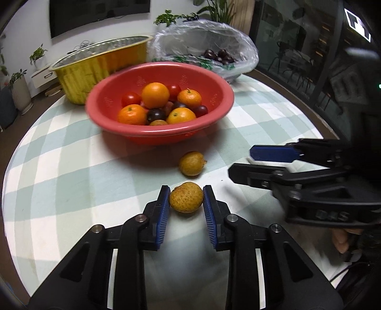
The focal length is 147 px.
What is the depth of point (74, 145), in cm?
17.1
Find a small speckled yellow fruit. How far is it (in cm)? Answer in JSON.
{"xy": [185, 197], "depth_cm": 10.9}
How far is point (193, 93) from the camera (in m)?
0.215
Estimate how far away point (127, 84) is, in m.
0.219
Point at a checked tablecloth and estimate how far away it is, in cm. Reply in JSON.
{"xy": [71, 167], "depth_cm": 14.9}
